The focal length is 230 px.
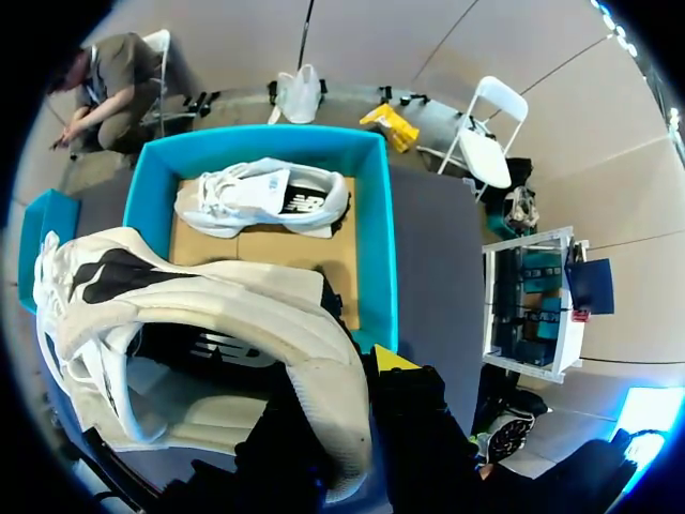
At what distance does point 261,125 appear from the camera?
0.240 metres

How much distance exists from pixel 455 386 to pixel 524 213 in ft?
5.125

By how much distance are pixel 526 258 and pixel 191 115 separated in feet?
7.752

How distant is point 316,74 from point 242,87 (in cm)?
63.6

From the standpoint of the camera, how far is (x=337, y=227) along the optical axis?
385 mm

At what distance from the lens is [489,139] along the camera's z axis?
107.9cm

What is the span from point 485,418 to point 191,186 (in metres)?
1.732

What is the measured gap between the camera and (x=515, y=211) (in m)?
1.315

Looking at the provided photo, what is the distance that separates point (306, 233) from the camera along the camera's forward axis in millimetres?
367

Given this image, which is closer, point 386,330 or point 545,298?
point 386,330

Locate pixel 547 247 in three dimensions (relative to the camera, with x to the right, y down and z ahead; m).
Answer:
(1.087, -0.089, 0.954)

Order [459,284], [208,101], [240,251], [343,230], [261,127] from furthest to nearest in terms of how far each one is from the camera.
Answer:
[208,101] → [459,284] → [343,230] → [240,251] → [261,127]

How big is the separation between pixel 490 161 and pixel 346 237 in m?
1.141

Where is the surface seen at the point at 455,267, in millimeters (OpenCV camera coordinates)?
(215, 8, 465)

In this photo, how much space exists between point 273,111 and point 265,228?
1281 millimetres

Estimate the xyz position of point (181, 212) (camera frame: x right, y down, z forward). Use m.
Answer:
(-0.275, -0.079, 0.266)

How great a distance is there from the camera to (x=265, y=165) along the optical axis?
0.878 ft

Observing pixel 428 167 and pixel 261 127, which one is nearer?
pixel 261 127

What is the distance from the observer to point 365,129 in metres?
1.299

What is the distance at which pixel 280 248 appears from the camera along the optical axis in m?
0.364

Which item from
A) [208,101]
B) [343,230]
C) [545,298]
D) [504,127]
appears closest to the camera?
[343,230]

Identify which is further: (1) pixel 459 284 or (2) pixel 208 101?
(2) pixel 208 101

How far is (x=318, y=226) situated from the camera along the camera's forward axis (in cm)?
34.4
